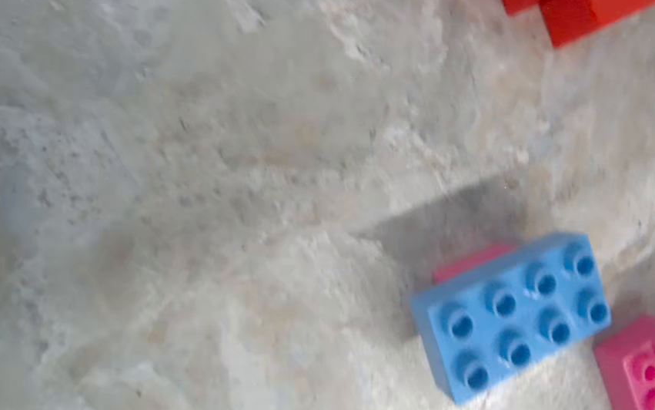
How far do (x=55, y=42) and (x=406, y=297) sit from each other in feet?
0.463

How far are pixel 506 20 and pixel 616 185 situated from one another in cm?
8.5

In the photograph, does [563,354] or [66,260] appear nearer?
[66,260]

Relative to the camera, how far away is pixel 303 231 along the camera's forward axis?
0.631ft

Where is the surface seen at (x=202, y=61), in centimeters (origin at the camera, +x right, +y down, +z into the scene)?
(-4.0, -4.6, 18.6)

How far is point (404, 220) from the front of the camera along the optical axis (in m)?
0.197

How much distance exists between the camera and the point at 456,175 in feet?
0.655

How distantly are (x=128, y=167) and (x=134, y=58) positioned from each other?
3.3cm

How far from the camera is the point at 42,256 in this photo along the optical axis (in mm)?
182

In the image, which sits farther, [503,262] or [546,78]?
[546,78]

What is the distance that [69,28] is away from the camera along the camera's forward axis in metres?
0.181

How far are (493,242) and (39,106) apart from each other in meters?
0.162

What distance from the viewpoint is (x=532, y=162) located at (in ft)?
0.671

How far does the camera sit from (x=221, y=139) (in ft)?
0.616

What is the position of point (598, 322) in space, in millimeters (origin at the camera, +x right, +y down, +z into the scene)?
(93, 38, 164)

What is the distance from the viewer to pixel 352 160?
0.636ft

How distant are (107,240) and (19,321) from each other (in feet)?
0.105

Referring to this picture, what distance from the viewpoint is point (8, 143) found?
0.590 feet

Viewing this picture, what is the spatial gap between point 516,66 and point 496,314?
0.100 m

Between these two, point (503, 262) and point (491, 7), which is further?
point (491, 7)

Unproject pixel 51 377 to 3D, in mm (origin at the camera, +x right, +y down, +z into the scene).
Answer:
(-81, 49, 183)
